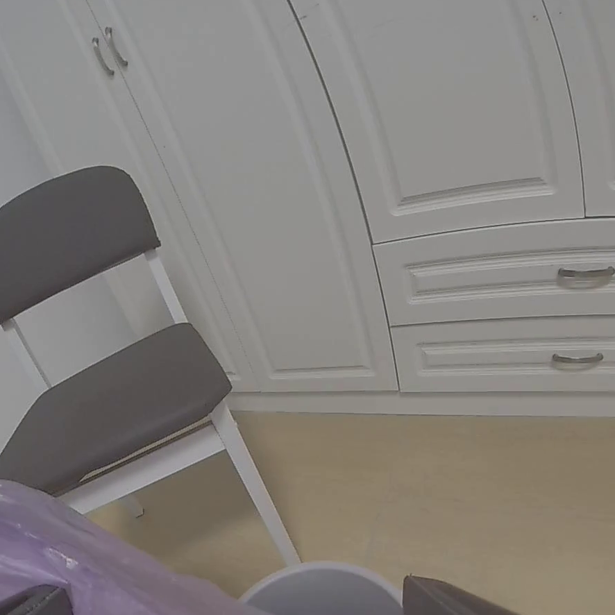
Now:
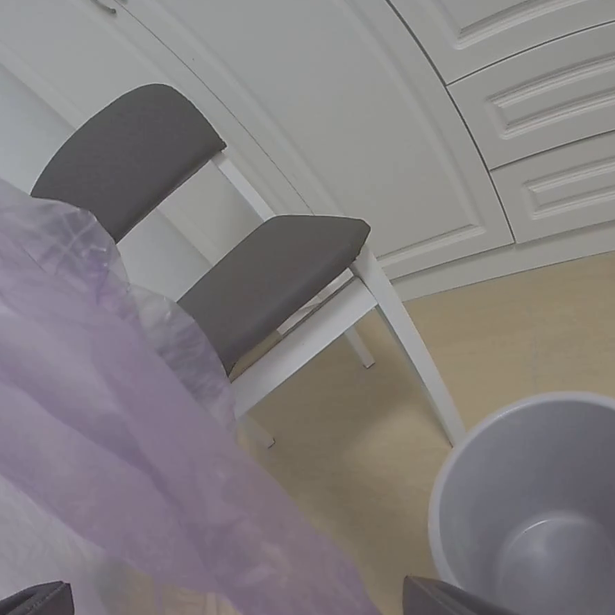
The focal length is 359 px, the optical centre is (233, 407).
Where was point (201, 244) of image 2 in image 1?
[130, 314]
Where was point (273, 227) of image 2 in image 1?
[173, 336]
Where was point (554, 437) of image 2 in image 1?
[345, 595]
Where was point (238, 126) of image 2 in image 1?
[185, 220]
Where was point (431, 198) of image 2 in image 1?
[333, 335]
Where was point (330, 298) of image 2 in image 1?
[184, 435]
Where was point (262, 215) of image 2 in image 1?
[173, 316]
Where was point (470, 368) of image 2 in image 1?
[325, 495]
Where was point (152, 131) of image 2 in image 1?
[97, 213]
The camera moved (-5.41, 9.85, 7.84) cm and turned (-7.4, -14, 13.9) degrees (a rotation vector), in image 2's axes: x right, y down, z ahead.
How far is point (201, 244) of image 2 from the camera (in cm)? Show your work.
Same point in image 1: (130, 314)
Lens distortion: too large to triangulate
Depth ≈ 104.0 cm
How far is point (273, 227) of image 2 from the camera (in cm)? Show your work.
Same point in image 1: (173, 336)
Lens distortion: too large to triangulate
Depth ≈ 55.2 cm
